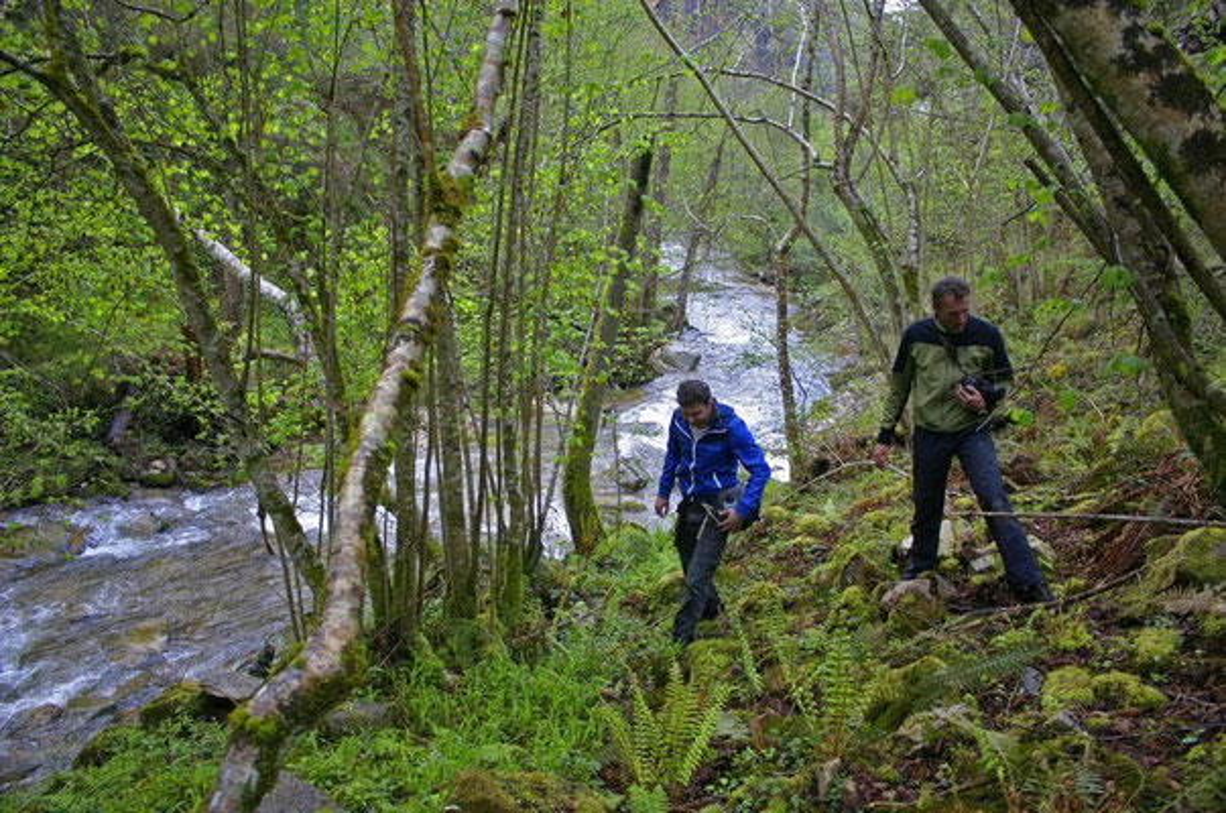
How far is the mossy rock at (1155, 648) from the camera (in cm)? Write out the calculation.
Edge pixels: (1128, 645), (1182, 644)
True size ≈ 25.0 cm
Size in pixels = √((1182 - 1128)² + (645 - 644)²) = 54 px
Focal length ≈ 810 px
Depth = focal length × true size / size in pixels = 810 × 25.0 / 54 = 375.0 cm
